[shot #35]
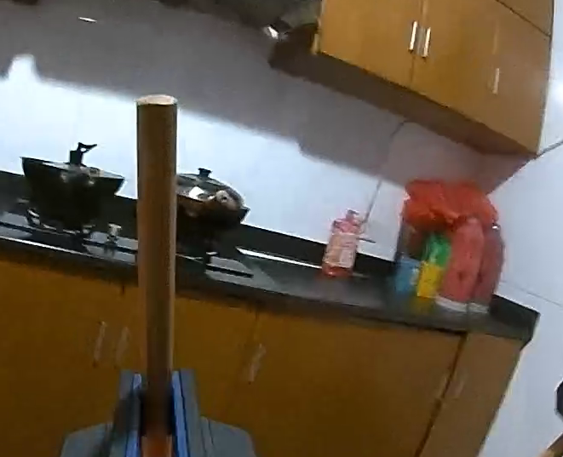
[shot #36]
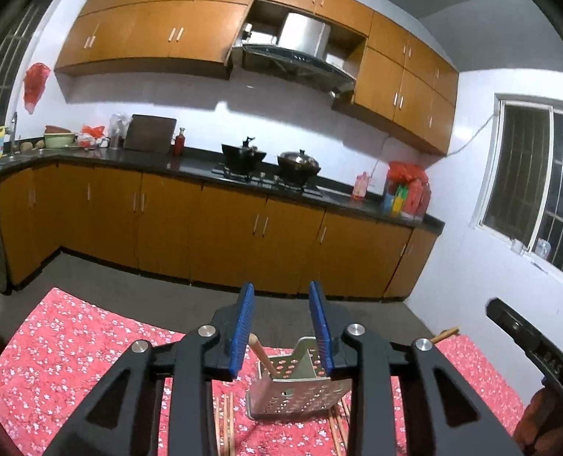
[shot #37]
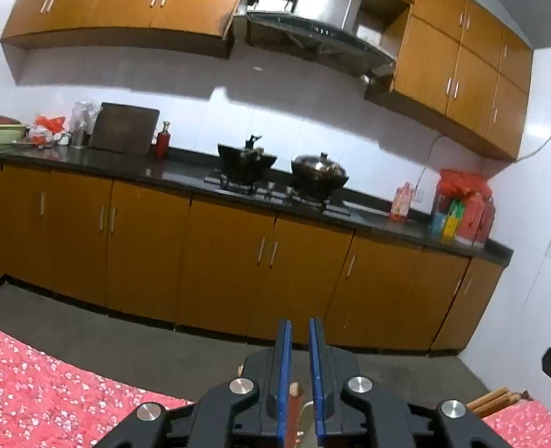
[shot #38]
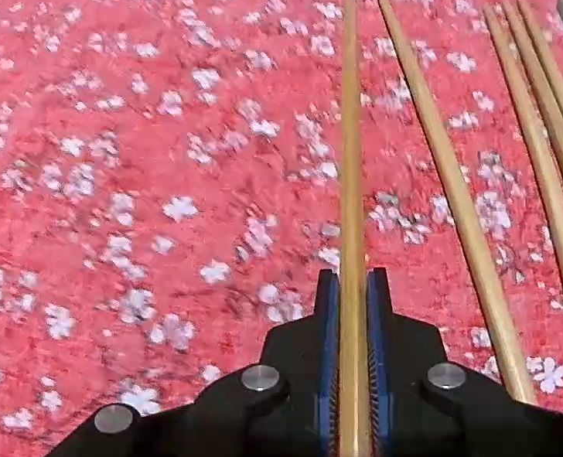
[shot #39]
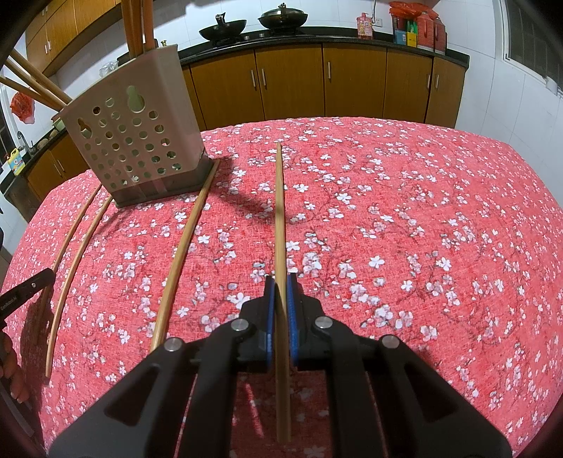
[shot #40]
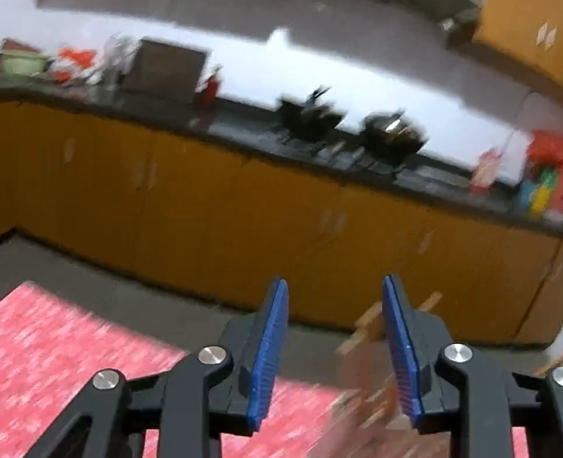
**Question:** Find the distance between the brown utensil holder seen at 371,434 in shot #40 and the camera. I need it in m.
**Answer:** 0.26 meters

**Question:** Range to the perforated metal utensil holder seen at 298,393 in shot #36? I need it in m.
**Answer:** 0.21 meters

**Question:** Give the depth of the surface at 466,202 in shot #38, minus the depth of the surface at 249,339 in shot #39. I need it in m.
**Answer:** 0.07 meters

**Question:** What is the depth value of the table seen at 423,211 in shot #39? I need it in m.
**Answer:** 0.16 meters

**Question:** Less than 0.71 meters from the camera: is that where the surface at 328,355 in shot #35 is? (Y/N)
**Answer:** N

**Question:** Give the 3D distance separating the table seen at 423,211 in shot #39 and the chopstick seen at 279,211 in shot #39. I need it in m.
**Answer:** 0.12 meters

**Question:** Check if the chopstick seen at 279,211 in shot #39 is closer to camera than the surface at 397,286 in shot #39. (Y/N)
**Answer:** N

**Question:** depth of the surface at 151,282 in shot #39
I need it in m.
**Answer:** 0.14 meters

